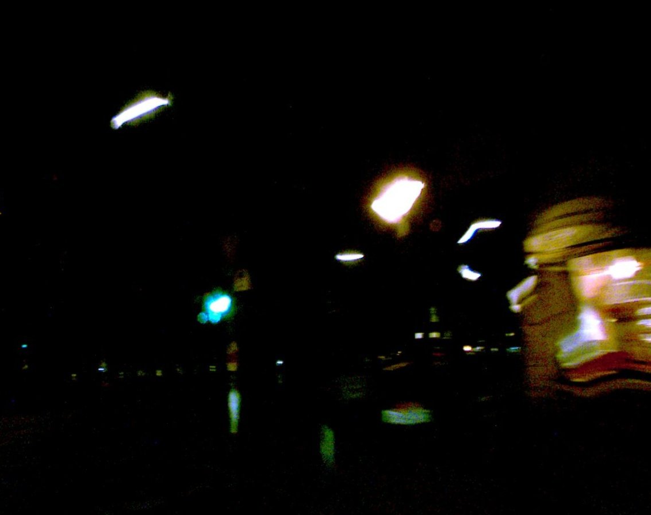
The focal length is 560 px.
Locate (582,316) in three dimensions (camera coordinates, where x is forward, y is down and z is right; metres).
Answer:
(11.39, 1.13, 4.36)

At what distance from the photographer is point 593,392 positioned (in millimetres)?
9054

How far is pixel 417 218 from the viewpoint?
8222mm

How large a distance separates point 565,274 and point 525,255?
4.35ft

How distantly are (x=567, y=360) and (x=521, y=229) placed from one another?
7.05ft

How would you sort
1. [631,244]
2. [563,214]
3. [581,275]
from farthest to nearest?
[581,275], [563,214], [631,244]

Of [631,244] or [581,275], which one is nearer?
[631,244]

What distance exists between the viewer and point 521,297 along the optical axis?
1022 cm

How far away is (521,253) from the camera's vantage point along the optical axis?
8.79 meters

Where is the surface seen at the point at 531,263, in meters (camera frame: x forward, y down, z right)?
(8.73, 0.15, 2.68)

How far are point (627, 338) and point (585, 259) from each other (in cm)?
147

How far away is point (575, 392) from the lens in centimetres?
932

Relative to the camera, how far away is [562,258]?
8.36 m

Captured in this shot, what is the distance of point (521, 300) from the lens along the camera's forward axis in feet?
33.5

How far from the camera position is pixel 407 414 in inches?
311

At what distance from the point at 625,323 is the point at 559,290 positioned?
1.00m

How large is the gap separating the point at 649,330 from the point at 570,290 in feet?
3.70

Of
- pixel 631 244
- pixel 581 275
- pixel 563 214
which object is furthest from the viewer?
pixel 581 275

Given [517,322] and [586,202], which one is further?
[517,322]

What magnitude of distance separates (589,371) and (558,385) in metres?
0.45

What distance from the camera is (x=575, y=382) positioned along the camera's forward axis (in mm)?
9283

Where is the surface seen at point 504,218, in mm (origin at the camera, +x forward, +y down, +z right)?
(10568, -545, 2784)

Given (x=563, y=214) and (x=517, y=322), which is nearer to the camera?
(x=563, y=214)
